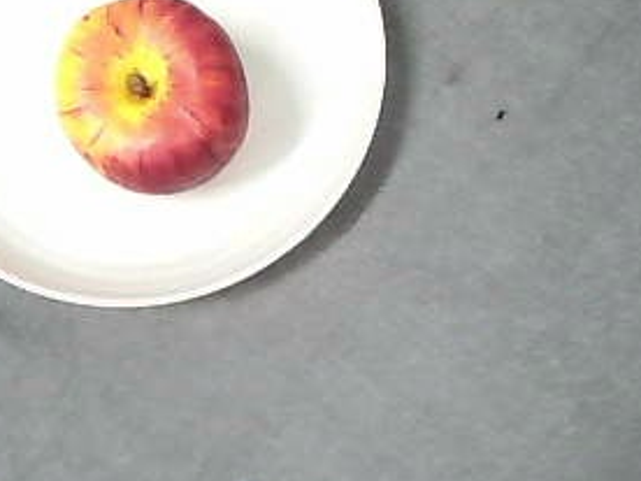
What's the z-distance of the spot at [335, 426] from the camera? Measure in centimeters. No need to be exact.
~40 cm

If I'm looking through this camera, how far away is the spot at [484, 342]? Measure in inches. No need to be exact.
~16 in

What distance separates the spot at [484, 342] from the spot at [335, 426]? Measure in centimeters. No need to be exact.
~7 cm

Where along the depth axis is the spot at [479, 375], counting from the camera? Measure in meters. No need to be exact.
~0.41 m

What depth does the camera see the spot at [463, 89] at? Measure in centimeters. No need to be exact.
~44 cm

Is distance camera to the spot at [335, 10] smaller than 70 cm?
yes

